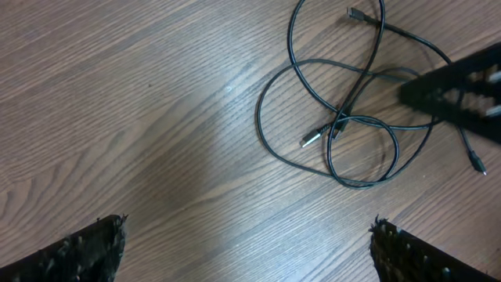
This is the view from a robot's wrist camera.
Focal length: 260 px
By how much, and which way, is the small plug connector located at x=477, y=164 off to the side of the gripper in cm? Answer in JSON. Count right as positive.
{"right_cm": 33.2}
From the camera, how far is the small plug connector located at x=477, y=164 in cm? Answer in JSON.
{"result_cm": 36.8}
